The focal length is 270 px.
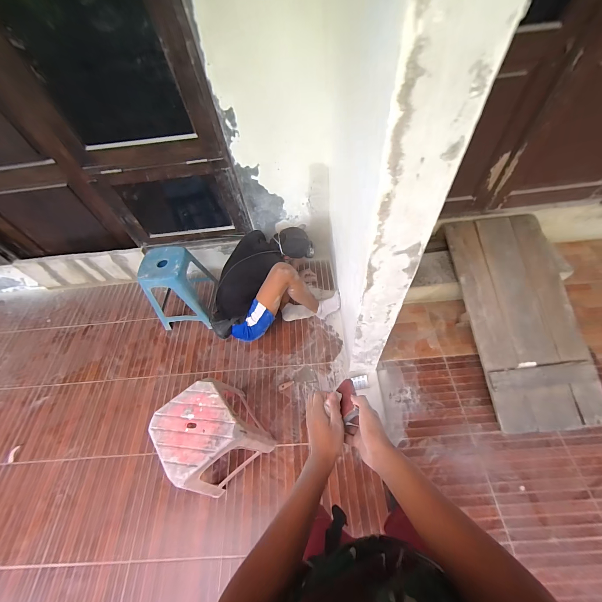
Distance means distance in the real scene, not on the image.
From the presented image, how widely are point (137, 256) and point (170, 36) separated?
1265 mm

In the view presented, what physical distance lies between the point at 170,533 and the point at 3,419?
1103mm

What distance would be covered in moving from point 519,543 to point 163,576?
1507 mm

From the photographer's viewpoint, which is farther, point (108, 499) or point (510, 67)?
point (108, 499)

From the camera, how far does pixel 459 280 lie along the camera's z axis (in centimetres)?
155.1

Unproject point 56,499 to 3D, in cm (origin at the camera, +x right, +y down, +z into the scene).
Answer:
(-113.5, 92.2, 129.0)

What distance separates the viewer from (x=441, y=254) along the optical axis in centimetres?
171.9

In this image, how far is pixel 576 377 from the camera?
1392mm

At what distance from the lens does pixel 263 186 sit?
1.457 m

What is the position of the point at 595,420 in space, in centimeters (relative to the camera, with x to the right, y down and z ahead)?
(144.1, 58.2, 135.7)

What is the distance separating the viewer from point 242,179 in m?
1.415

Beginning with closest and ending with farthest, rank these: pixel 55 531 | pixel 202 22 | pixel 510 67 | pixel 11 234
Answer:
pixel 202 22
pixel 510 67
pixel 55 531
pixel 11 234

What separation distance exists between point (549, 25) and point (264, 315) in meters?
1.575

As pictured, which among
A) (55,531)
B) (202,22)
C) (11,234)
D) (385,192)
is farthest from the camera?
(11,234)

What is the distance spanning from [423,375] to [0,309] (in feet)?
9.376

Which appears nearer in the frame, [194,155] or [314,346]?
[194,155]

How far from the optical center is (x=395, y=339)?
5.297 feet

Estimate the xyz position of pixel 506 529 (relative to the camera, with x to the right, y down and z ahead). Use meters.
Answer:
(0.889, 0.983, 1.207)

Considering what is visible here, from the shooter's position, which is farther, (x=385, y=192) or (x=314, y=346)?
(x=314, y=346)

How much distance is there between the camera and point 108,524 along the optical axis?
1251 millimetres

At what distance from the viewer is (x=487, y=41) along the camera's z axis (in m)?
0.368

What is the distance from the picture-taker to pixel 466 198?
156.5 cm

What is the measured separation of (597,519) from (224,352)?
1.900 m
